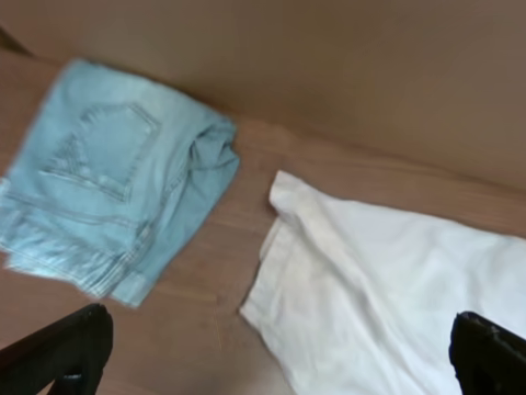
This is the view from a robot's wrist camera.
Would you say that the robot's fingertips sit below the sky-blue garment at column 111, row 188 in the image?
Yes
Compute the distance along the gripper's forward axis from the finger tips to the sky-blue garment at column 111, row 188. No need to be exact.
About 13 inches
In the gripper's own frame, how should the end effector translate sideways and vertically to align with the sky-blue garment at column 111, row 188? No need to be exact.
Left 8 inches, down 4 inches
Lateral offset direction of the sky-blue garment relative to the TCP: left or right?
Left
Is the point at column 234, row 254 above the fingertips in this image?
Yes
